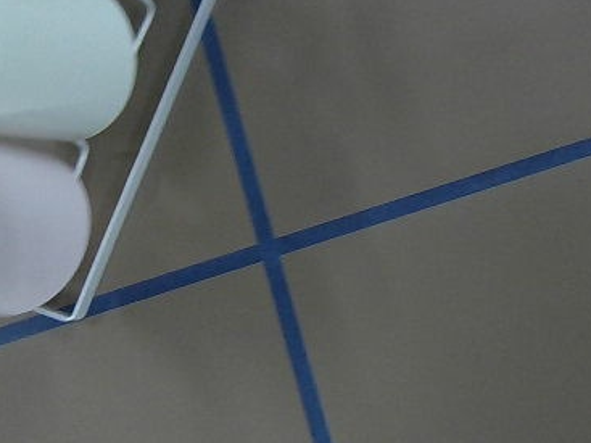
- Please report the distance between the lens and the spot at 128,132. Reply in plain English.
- 17.1 inches.
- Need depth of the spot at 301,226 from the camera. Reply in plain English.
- The depth is 16.5 inches.
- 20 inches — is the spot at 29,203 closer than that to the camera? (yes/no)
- yes
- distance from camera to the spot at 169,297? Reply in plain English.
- Around 16.8 inches.
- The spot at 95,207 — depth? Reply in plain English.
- Around 17.1 inches.
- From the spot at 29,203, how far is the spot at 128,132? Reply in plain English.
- Roughly 5.2 inches in a straight line.
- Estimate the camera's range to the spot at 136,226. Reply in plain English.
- I'd estimate 17.0 inches.
